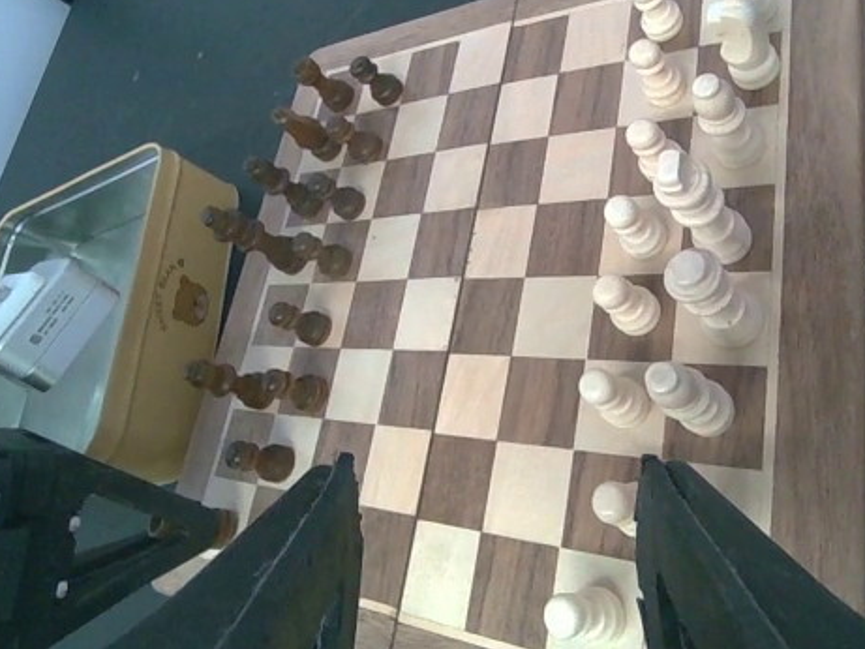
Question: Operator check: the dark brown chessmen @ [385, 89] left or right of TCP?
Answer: left

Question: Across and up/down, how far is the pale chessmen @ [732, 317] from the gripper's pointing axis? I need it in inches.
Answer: 2.7 to the right; 1.6 down

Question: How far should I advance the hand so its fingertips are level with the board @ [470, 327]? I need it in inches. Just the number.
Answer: 6.7

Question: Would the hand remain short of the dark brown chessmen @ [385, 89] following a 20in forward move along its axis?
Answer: No

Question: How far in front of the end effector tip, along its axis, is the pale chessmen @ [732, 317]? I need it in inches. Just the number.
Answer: 4.4

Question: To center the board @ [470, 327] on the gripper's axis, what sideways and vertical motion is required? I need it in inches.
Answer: 0.3 to the left; 3.2 down

